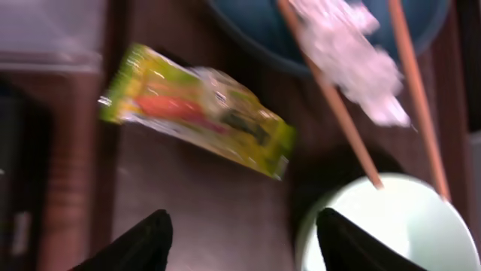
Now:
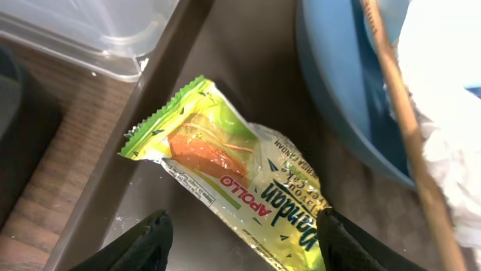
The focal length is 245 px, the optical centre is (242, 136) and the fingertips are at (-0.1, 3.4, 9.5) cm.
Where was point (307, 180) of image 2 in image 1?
[248, 98]
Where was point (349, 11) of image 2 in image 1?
out of view
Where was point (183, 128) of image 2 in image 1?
[143, 89]
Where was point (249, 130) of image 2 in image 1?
[190, 75]
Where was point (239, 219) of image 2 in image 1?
[204, 139]
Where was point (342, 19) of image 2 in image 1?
out of view
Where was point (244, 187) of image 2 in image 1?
[203, 118]
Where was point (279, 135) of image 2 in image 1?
[214, 71]
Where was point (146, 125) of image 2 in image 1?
[114, 94]
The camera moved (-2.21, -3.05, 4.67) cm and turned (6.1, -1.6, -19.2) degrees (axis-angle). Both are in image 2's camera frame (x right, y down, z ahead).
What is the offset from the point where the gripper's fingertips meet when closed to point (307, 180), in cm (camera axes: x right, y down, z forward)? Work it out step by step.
Same point in image 1: (248, 98)
Lens distortion: small
Corrected for the turn = (248, 98) rotated by (-6.1, 1.6, 19.2) degrees = (262, 129)
Parallax in y = 129 - 180 = -51 px
Pixels from centre = 129 - 136 = -7 px
Depth = (focal length × move down - pixels from centre × move ahead) / parallax = (245 × (-3.05) - (-7) × 4.67) / (-51) = (-747.25 - (-32.69)) / (-51) = -714.56 / (-51) = 14.0 cm
Right of the camera = (x - centre x) × depth / focal length = (307 - 242) × 14.0 / 245 = 3.7 cm
Down from the camera = (y - centre y) × depth / focal length = (180 - 136) × 14.0 / 245 = 2.5 cm
From the fingertips = (right, down, depth) - fingertips = (3.7, 2.5, 14.0) - (-0.1, 3.4, 9.5) = (3.8, -0.9, 4.5) cm
Between the fingers? no
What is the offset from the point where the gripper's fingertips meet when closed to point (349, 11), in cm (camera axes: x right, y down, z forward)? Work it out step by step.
Same point in image 1: out of view, so can't triangulate
Depth ≈ 16.7 cm
Right of the camera = (x - centre x) × depth / focal length = (349 - 242) × 16.7 / 245 = 7.3 cm
Down from the camera = (y - centre y) × depth / focal length = (11 - 136) × 16.7 / 245 = -8.5 cm
From the fingertips = (right, down, depth) - fingertips = (7.3, -8.5, 16.7) - (-0.1, 3.4, 9.5) = (7.4, -11.9, 7.2) cm
Between the fingers? no
